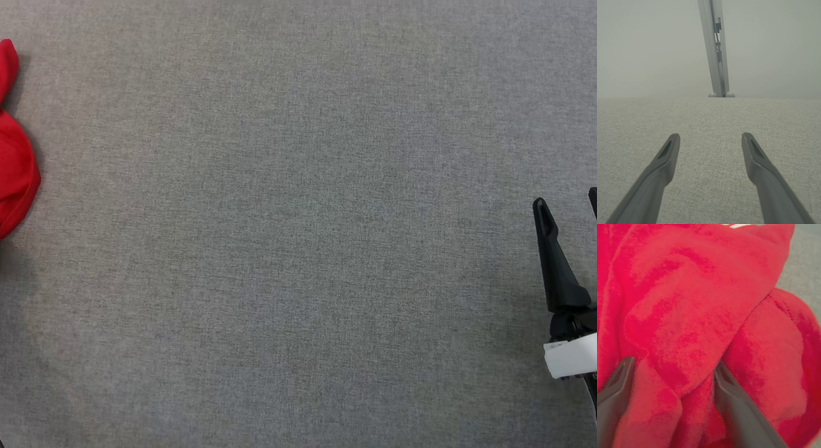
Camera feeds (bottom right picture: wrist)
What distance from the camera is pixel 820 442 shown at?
109mm

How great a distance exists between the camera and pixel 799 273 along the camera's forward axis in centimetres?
19.2

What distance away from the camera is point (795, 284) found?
18.0 centimetres

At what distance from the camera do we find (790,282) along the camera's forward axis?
0.180m

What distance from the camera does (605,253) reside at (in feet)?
0.440

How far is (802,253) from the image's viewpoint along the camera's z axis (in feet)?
0.706

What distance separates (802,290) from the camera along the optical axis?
17.7cm
